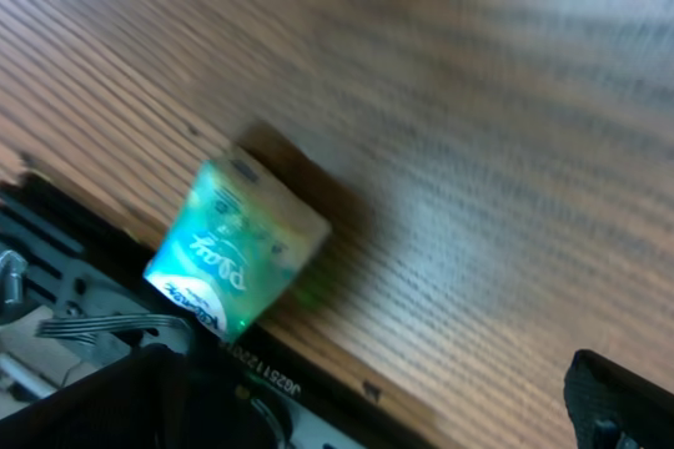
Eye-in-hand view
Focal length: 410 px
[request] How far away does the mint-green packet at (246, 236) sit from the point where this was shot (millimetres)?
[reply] 150
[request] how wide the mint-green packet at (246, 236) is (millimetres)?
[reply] 49
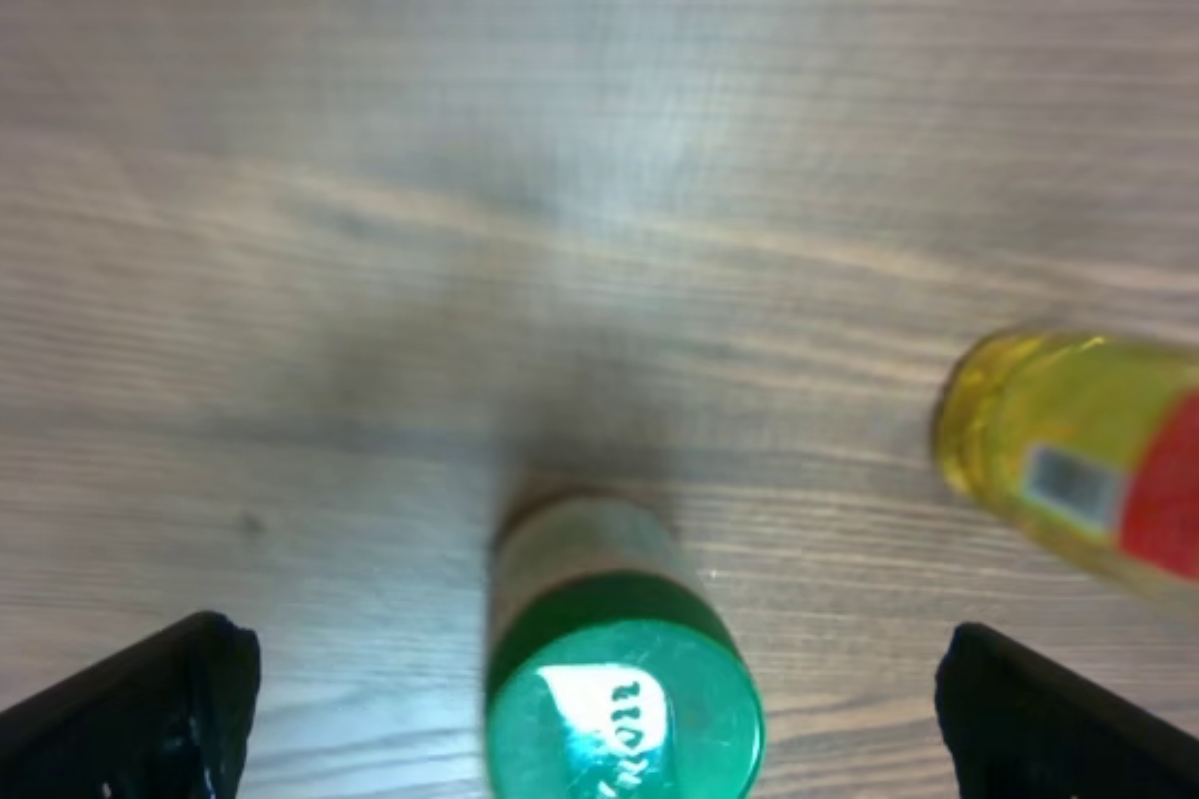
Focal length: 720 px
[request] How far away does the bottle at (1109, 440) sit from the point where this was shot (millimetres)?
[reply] 187
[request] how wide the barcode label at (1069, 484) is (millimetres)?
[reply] 16
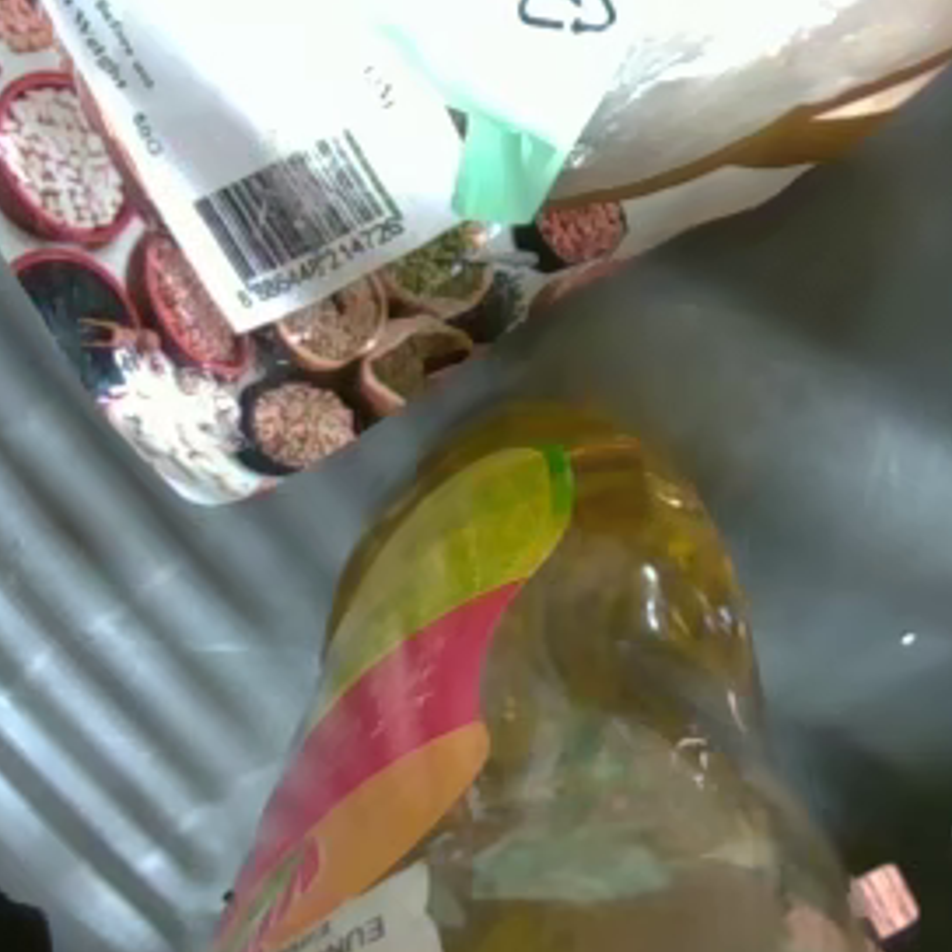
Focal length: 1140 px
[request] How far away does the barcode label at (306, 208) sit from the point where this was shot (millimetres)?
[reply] 136
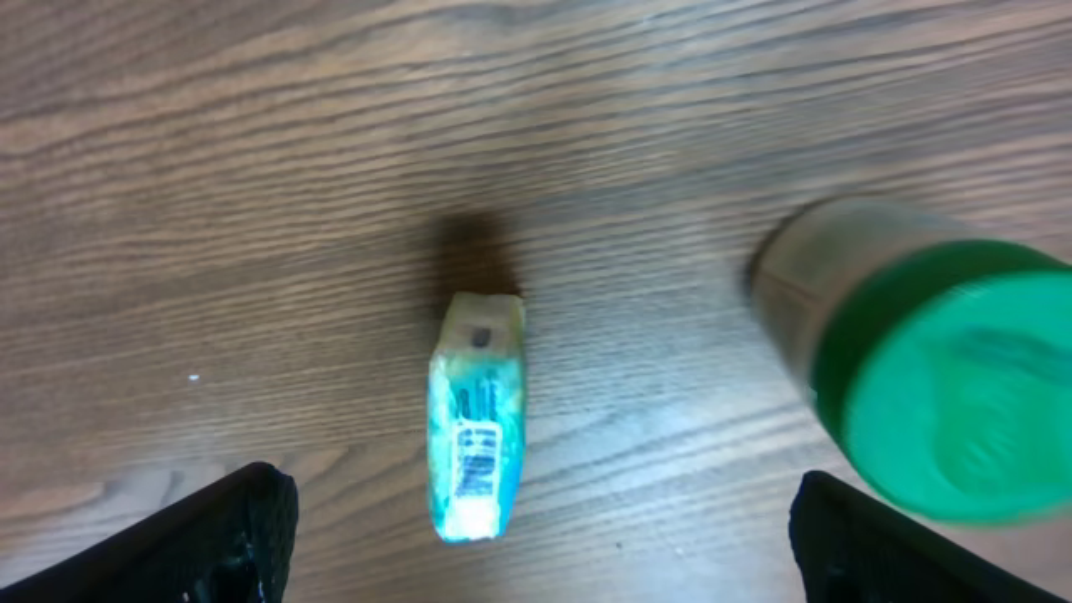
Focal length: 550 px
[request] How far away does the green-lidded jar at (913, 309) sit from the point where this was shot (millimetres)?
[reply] 119
